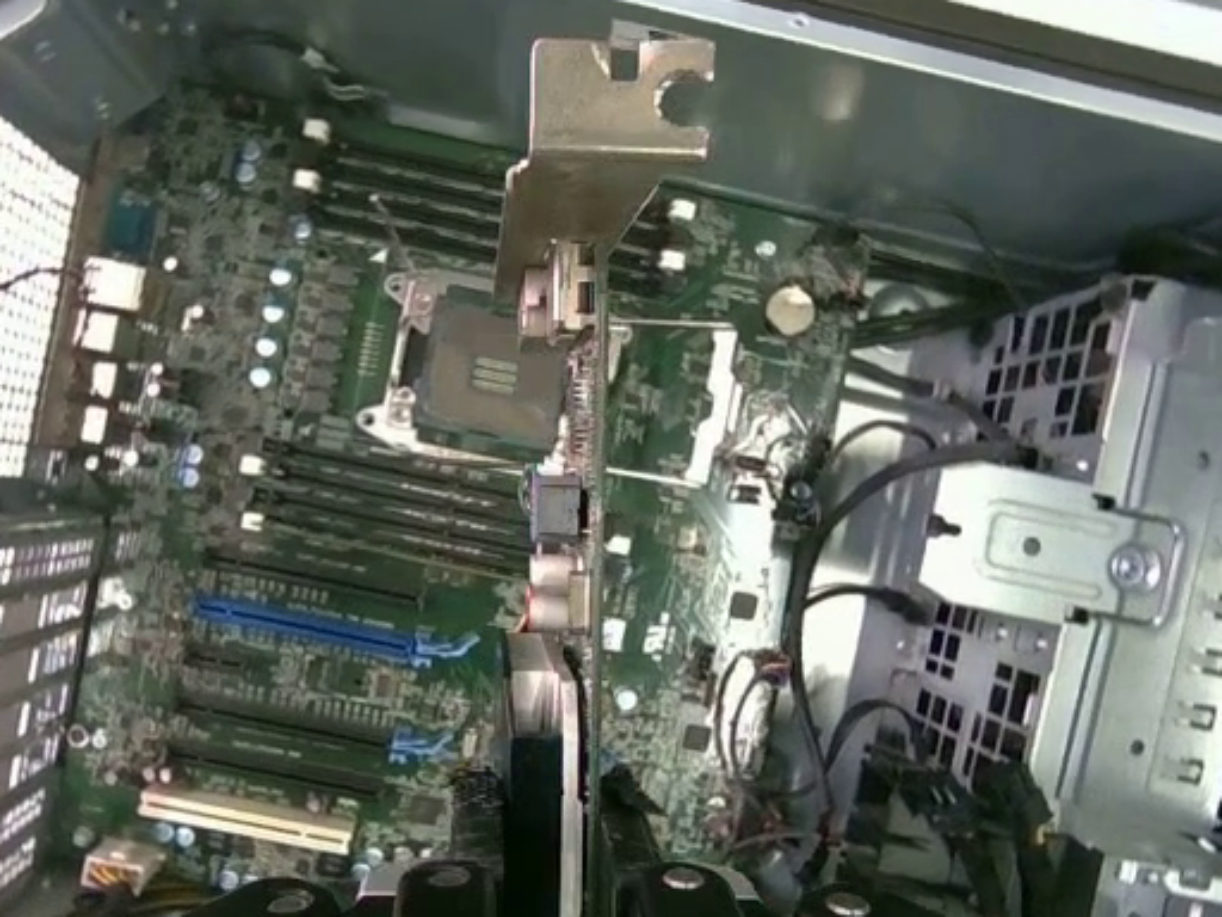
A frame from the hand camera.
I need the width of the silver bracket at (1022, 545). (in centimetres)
I'd estimate 4.7 cm.
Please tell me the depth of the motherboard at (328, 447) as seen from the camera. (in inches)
That's 15.0 in.
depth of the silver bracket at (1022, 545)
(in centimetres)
The camera is 31.2 cm from the silver bracket at (1022, 545).
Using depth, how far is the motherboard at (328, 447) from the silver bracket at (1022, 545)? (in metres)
approx 0.257 m
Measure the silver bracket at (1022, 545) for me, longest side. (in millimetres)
It comes to about 83 mm.
